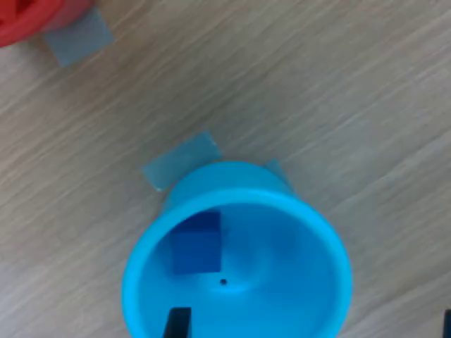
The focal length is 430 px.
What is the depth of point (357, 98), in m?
0.239
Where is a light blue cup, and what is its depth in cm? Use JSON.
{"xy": [285, 271], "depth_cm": 24.9}
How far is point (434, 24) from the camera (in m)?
0.230
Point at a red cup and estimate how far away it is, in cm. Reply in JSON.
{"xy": [24, 17], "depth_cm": 14.9}
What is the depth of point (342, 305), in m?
0.191
